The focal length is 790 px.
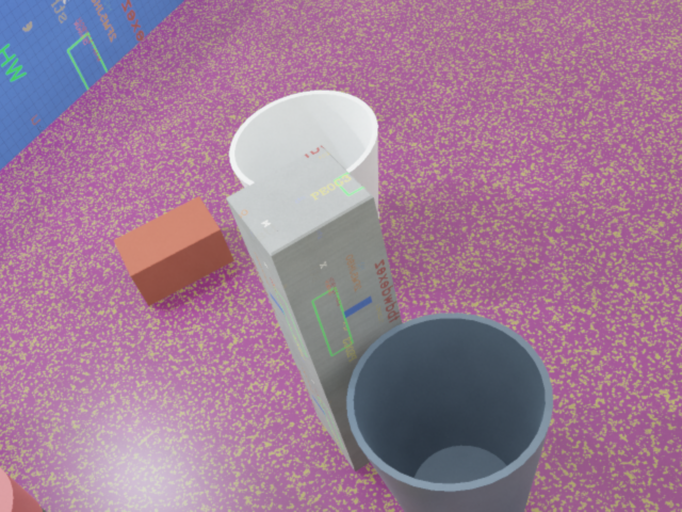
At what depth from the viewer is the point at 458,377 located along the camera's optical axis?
0.384 metres

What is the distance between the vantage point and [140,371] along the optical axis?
49.9 centimetres

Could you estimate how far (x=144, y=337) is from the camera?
51.7cm

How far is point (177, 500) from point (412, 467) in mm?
133

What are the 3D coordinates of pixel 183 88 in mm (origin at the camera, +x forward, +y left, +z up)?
(699, 141, 150)

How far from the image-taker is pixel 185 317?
52.2 centimetres

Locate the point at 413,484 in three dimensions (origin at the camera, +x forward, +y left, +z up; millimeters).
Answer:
(309, -28, -89)

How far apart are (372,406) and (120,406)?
0.643 feet

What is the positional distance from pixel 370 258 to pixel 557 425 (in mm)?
168

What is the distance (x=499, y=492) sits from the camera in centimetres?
31.7

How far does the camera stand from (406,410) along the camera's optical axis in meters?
0.389

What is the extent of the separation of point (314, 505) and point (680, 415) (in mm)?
195

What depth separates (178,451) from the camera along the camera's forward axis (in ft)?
1.494

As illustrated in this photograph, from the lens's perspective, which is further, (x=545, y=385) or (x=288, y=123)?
(x=288, y=123)

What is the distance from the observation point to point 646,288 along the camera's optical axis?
46.9cm
